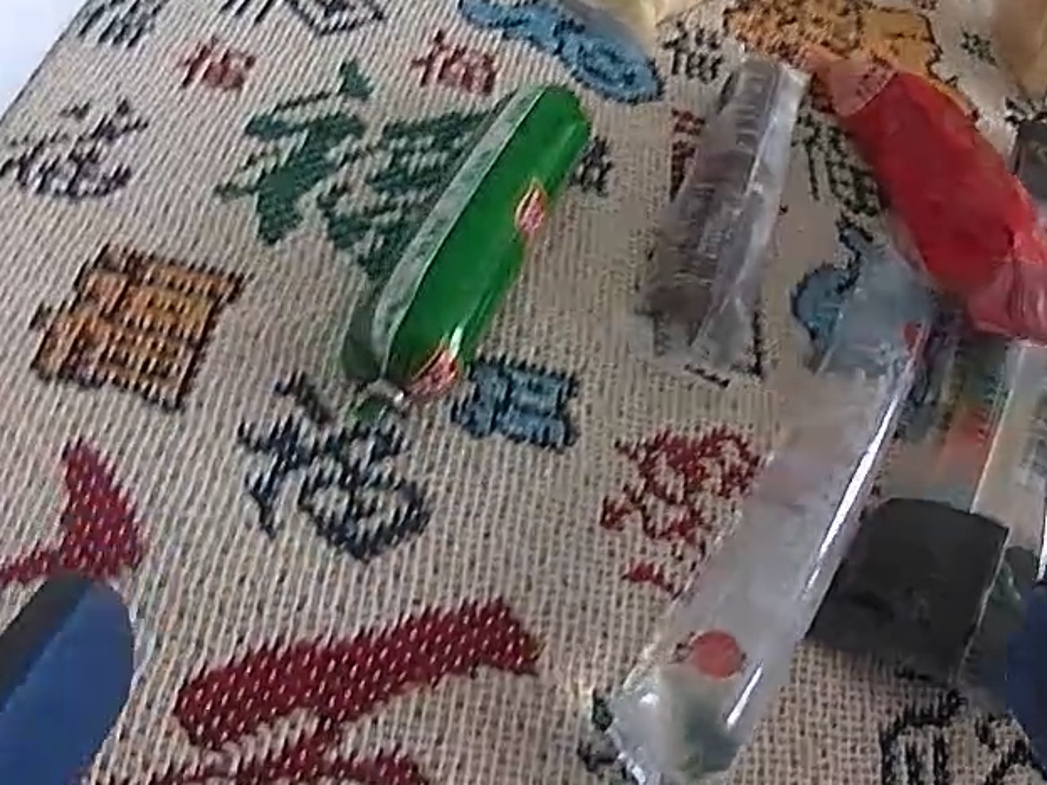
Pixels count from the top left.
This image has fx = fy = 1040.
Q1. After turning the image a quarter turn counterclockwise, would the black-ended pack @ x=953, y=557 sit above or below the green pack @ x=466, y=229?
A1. above

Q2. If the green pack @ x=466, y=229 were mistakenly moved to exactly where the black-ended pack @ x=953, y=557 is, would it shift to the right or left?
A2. right

